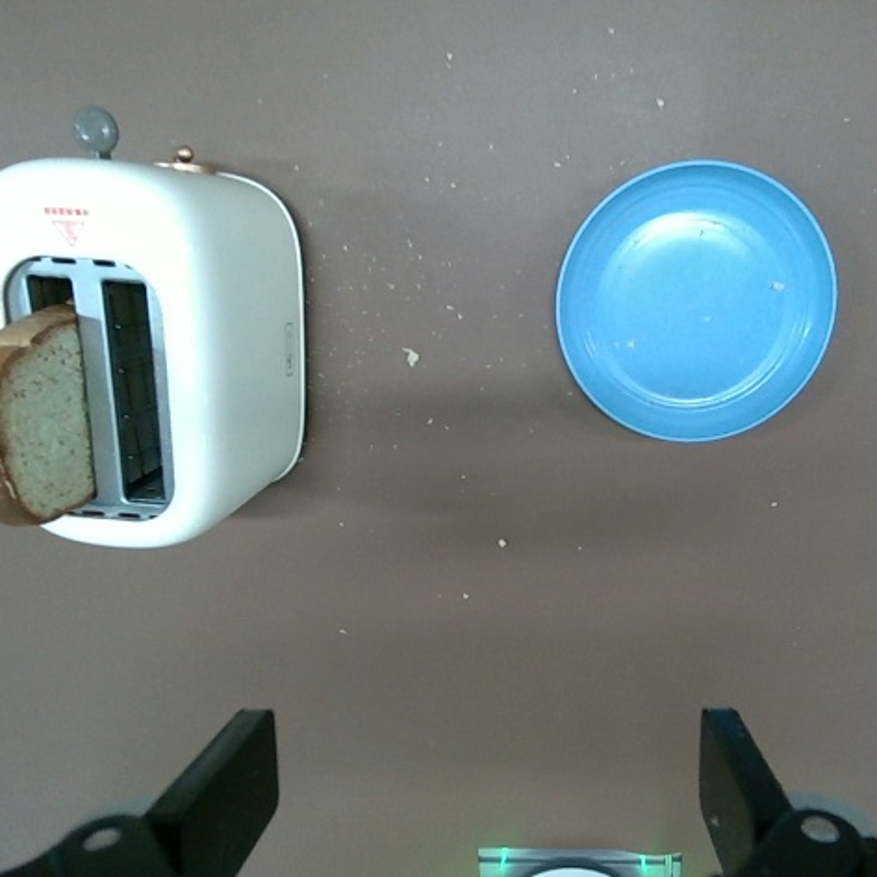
Which way should the camera pan to push the blue plate located at (698,279) out of the frame as quickly as possible: left or right?
Answer: Left.
Shifting the gripper to the camera's right: is that moving closer to the toaster?
Answer: No.
The toaster gets reached by a sideways scan starting at the image centre if the scan goes which way, left or right?
Answer: Left.
